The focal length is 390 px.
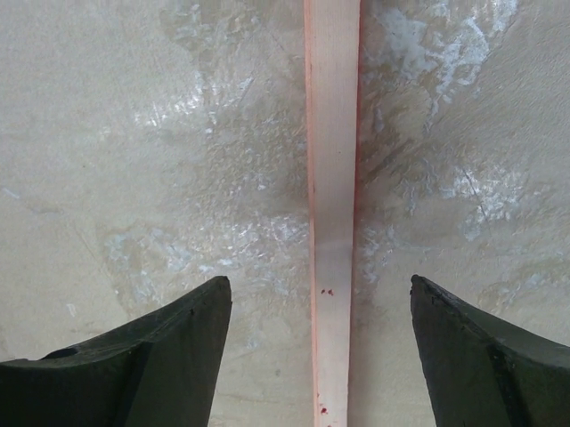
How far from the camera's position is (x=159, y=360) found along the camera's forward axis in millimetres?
86

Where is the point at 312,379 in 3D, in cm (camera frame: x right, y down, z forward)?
(1.6, 9.4, 21.6)

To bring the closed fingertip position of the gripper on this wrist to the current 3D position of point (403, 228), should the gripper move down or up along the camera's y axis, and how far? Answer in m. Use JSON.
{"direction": "up", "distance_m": 0.022}

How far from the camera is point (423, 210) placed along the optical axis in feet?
0.519

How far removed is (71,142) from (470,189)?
176 mm

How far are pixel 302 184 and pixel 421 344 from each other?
0.080 m

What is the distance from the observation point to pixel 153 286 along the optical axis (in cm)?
21.2

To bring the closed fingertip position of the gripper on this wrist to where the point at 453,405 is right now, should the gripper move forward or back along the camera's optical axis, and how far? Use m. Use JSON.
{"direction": "back", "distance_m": 0.053}

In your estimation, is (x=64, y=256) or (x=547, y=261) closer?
(x=547, y=261)

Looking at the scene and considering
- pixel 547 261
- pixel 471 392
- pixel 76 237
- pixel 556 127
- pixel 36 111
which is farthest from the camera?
pixel 76 237

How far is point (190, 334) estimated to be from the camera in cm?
10.4

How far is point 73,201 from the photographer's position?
199 mm

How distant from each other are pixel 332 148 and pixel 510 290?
104mm

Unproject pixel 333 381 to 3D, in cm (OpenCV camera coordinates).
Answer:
(2.4, 8.3, 18.9)

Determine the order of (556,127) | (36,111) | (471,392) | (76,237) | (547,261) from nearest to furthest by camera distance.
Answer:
(471,392) → (556,127) → (547,261) → (36,111) → (76,237)

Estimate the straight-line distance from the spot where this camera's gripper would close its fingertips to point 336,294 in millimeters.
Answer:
26

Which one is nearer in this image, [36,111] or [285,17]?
[285,17]

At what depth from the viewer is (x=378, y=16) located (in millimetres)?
132

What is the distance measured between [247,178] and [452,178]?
3.40 inches

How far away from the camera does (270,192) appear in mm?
172

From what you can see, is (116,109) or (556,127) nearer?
(556,127)

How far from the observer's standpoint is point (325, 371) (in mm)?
187

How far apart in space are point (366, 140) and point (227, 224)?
7.5 cm

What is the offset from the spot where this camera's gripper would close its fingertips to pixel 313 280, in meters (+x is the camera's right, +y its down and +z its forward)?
(-0.001, 0.002, 0.025)

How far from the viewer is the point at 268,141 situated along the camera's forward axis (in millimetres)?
162

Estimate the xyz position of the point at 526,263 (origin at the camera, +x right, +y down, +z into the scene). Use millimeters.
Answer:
(105, 22, 157)

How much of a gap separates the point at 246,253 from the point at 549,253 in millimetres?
135
